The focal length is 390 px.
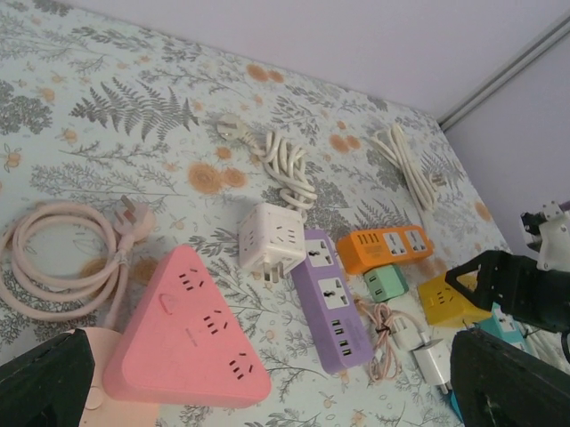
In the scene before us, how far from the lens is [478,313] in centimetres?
50.2

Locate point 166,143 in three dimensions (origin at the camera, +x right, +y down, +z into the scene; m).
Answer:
(-0.143, -0.084, 0.456)

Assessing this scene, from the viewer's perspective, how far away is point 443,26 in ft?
2.301

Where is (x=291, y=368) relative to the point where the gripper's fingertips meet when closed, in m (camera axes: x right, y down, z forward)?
(0.010, 0.124, 0.297)

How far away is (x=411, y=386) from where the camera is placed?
1.526ft

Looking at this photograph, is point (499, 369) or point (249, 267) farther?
point (249, 267)

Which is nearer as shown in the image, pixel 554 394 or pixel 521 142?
pixel 554 394

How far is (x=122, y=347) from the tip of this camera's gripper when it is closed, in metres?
0.216

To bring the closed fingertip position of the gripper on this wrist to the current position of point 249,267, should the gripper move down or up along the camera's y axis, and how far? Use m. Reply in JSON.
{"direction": "down", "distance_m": 0.023}

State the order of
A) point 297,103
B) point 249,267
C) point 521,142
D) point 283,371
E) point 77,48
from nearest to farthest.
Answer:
point 283,371
point 249,267
point 77,48
point 297,103
point 521,142

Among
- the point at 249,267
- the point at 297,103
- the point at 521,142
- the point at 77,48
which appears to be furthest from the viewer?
the point at 521,142

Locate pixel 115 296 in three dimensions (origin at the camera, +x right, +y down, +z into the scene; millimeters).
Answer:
(-148, 72, 326)

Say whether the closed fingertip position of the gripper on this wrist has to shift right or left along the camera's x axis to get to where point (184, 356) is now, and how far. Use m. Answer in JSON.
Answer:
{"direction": "left", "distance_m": 0.072}

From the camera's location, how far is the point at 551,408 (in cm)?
6.4

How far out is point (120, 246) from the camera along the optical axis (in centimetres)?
34.1

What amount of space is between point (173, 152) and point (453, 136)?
74.7 centimetres

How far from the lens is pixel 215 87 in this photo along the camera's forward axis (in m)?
0.561

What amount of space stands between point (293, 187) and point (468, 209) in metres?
0.451

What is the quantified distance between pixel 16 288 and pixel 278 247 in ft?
0.756

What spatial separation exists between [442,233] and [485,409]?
63.9 centimetres

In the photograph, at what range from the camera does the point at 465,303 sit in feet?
1.652

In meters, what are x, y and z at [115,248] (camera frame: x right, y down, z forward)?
(-0.158, 0.033, 0.347)

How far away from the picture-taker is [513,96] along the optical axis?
0.848 meters

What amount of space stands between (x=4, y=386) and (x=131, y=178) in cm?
36.6

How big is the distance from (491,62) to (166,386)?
87.7cm

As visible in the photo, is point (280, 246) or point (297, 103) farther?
point (297, 103)

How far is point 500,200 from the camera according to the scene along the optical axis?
0.859 meters
